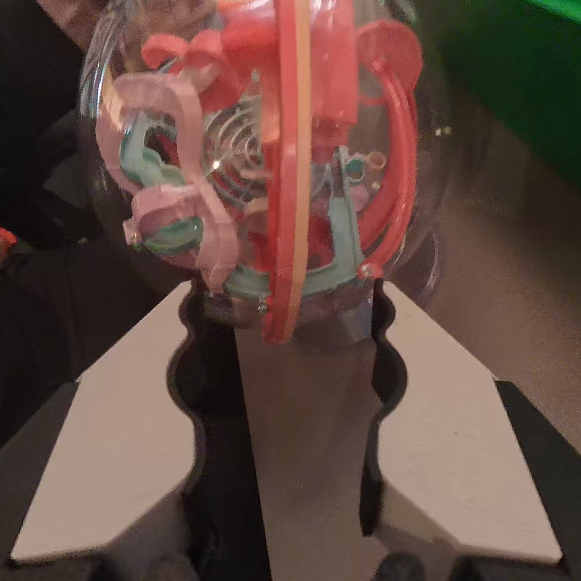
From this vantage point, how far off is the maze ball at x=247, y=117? 0.127 m
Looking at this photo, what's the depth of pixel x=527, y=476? 0.070 m
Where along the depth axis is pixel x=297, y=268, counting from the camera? 0.121 m
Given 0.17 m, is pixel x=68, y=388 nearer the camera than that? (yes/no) yes
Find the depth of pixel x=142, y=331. 0.105 m
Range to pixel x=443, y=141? 0.160 m
